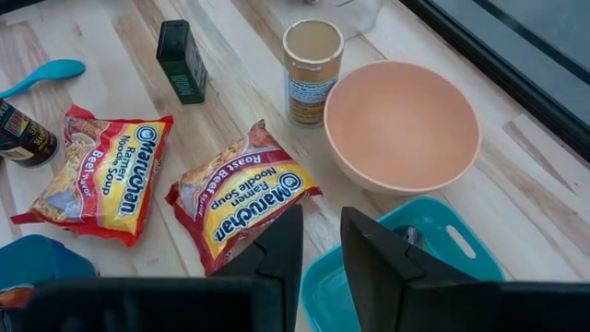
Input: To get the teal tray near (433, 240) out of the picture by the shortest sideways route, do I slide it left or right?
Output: right
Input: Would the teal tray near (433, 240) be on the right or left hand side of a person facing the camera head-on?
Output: left
